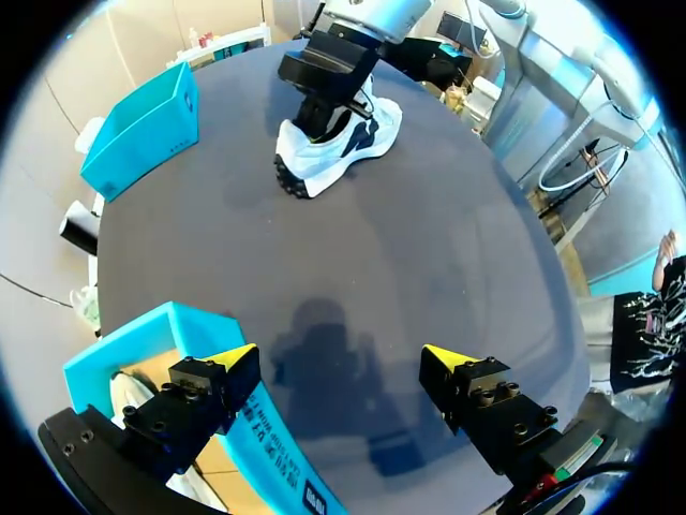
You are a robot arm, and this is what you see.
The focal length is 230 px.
How far back from the lens is point (268, 387)? Roughly is fine.
=> 25 centimeters
Estimate how far point (284, 306) lies from point (185, 145) in the physical scene. Roughly is fine.
=> 43 centimeters
Would you say point (280, 356) lies more than 60 centimeters from where the camera is? (yes/no)
=> No
From point (280, 356), how far is point (271, 111)? Roughly is fine.
=> 51 centimeters
Distance from camera to point (271, 111): does it exceed 60 centimeters? (yes/no)
=> No
